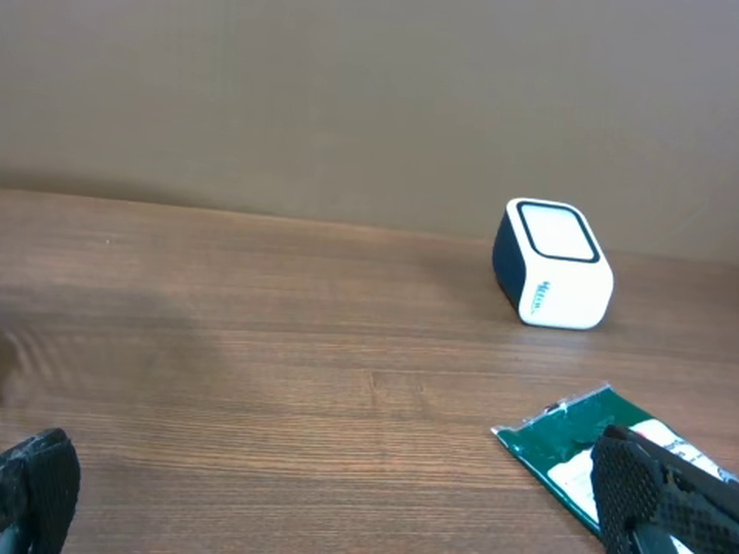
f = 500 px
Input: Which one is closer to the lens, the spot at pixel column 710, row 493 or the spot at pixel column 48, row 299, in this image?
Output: spot at pixel column 710, row 493
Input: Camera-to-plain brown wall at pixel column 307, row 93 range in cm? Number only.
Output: 55.0
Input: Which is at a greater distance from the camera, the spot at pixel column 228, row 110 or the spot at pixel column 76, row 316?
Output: spot at pixel column 228, row 110
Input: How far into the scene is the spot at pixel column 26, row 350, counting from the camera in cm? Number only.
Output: 33.7
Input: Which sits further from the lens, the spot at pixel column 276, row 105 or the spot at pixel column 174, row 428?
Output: spot at pixel column 276, row 105
